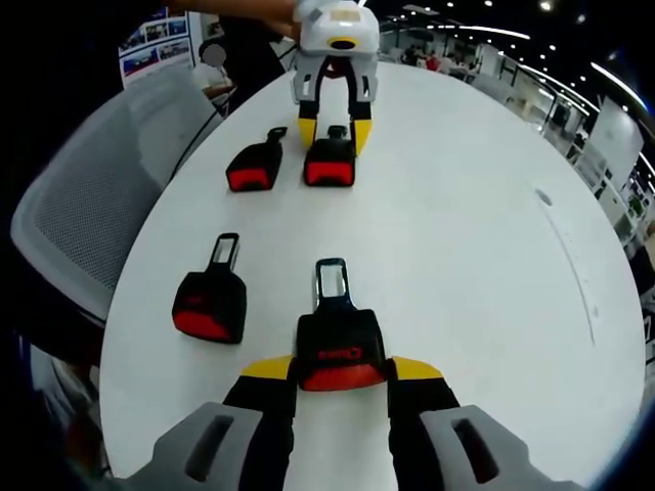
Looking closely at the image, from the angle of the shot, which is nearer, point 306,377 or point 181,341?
point 306,377

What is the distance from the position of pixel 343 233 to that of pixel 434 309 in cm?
9.8

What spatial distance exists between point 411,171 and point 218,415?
0.28 meters

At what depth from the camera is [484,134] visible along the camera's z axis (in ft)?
1.16

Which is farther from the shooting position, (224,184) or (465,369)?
(224,184)

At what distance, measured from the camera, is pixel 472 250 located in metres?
0.18

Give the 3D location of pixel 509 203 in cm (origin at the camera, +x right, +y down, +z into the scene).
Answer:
(24.1, -7.0, 22.4)

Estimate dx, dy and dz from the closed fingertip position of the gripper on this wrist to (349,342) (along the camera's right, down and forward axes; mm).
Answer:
(4, -15, -18)

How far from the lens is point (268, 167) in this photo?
0.663ft

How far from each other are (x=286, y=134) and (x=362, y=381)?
0.33 metres

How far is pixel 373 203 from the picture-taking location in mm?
209

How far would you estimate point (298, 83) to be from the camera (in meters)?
0.19

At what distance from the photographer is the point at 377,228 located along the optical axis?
19.1cm

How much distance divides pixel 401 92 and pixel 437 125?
239mm

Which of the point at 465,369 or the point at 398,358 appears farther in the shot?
the point at 465,369

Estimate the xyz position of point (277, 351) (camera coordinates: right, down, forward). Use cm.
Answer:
(-3.9, 6.7, 13.3)

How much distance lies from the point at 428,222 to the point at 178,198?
0.967ft

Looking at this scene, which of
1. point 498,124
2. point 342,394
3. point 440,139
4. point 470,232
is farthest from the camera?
point 498,124

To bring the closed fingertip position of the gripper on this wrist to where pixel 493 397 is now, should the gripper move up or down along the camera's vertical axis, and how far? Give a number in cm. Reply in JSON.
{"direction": "down", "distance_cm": 5.1}

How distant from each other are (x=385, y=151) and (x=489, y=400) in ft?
0.99

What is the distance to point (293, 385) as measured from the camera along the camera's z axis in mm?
85

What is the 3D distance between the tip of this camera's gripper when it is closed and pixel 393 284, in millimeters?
66

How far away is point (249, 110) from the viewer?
1.245 ft

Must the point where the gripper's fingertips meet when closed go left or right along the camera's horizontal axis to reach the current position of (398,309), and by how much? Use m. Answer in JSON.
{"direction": "right", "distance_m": 0.043}

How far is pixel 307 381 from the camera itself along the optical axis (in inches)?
3.84

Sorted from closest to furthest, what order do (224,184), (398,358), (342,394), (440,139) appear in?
1. (398,358)
2. (342,394)
3. (224,184)
4. (440,139)

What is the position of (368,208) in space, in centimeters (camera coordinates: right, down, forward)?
(3.3, -4.4, 20.5)
